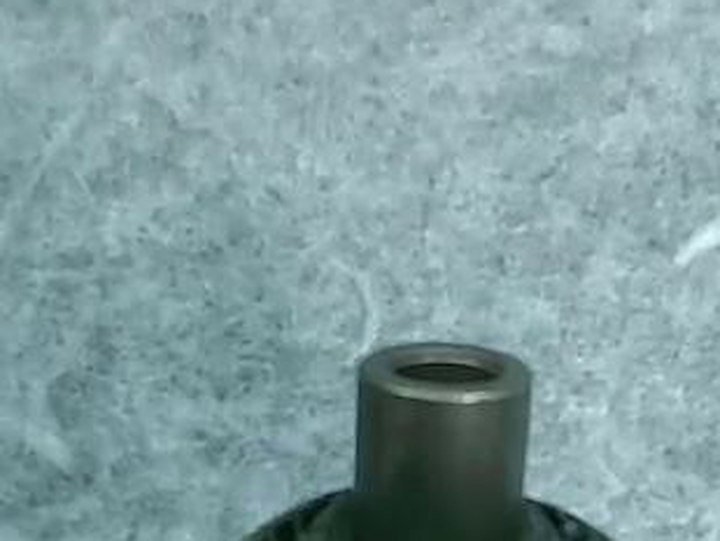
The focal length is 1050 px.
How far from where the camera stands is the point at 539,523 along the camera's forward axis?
11.5 centimetres

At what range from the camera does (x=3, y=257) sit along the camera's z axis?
0.177 metres

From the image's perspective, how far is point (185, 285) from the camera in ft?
0.564

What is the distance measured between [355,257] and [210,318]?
0.081ft

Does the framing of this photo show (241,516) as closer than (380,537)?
No

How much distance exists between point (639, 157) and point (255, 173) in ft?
0.201

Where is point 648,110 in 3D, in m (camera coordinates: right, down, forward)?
(0.046, -0.025, 0.164)

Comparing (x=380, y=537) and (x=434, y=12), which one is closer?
(x=380, y=537)

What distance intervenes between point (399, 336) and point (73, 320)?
2.04 inches

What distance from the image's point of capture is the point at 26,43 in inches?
7.09

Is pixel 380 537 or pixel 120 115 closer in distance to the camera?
pixel 380 537

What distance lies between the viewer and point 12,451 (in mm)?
173

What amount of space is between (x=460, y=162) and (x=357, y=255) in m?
0.022

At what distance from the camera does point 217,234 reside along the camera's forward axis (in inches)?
6.77

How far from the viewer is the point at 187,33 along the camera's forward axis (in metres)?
0.176

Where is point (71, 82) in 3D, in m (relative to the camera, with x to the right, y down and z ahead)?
(-0.046, -0.030, 0.178)

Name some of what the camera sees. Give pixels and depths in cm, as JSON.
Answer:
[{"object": "sleeve", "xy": [443, 511], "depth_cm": 10.5}]

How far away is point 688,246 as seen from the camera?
161mm
